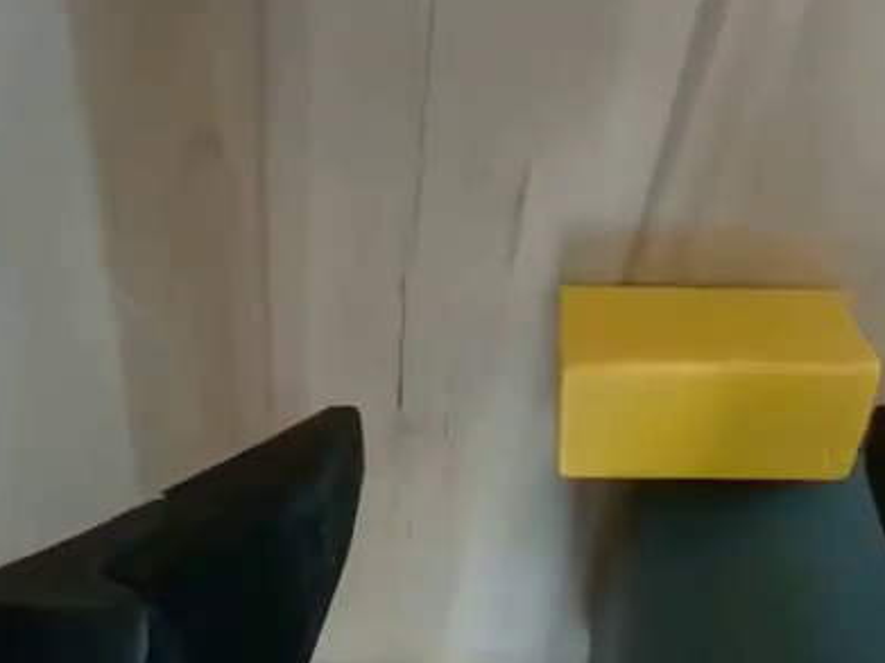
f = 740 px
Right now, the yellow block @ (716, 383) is 3.6cm from the gripper tips.
